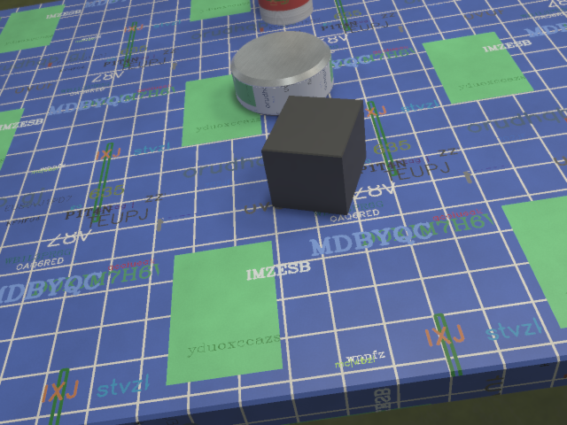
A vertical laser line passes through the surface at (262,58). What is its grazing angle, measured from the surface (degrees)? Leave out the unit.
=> 90
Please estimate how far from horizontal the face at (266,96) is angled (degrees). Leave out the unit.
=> 90
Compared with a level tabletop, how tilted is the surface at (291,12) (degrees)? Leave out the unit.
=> 89
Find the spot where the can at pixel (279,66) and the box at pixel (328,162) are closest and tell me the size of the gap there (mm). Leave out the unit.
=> 46
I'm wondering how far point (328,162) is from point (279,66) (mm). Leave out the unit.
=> 145
